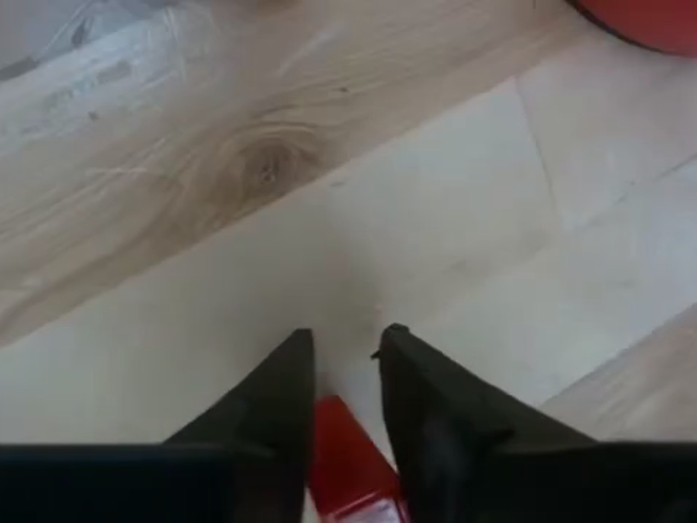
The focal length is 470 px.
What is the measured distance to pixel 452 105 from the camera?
11.5 cm

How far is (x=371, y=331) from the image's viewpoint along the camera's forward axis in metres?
0.120

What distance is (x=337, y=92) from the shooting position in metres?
0.105

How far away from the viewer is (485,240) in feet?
0.413

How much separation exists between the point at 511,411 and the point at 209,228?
6.9 cm

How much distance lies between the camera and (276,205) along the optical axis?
0.347 ft

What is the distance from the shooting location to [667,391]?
0.527 feet

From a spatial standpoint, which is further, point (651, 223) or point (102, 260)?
point (651, 223)

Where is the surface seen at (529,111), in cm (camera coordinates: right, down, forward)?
(4.5, -3.8, 12.2)

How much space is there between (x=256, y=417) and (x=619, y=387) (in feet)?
0.437

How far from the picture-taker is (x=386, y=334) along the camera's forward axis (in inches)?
4.04

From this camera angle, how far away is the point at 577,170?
5.16 inches

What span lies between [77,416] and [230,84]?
81mm

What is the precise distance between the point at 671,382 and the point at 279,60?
0.157 meters

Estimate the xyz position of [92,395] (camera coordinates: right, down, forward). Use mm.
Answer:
(-58, 30, 100)

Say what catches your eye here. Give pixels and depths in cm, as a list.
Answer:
- small red block [350,468]: 9.5 cm

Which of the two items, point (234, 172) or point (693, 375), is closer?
point (234, 172)

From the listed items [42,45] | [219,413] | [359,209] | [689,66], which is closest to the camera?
[219,413]
